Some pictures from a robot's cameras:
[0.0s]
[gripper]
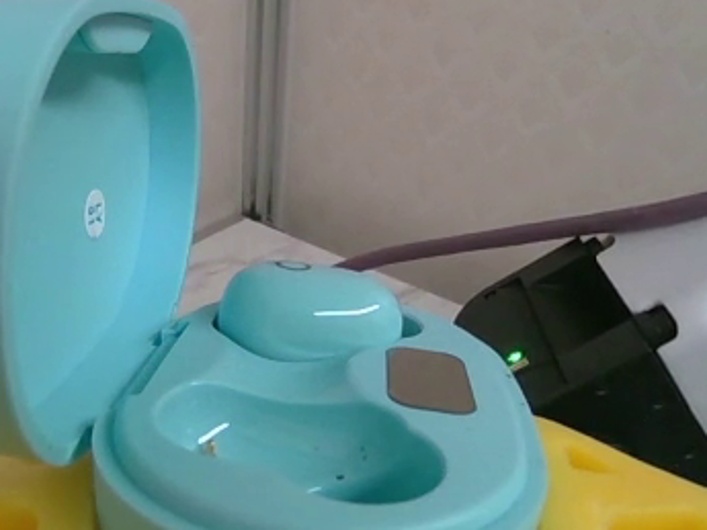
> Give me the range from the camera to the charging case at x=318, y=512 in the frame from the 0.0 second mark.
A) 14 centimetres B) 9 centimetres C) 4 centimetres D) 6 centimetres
D
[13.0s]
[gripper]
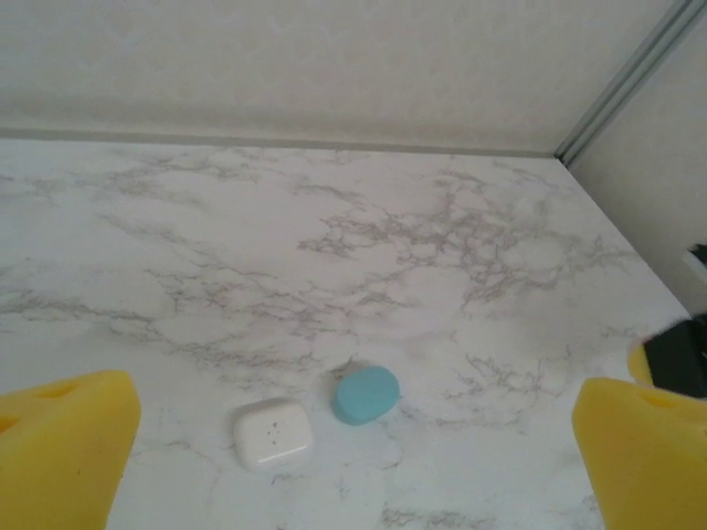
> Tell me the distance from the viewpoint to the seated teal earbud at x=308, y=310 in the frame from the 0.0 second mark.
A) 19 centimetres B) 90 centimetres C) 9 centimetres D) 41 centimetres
C
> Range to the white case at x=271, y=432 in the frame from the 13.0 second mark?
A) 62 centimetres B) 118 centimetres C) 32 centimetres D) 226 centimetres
C
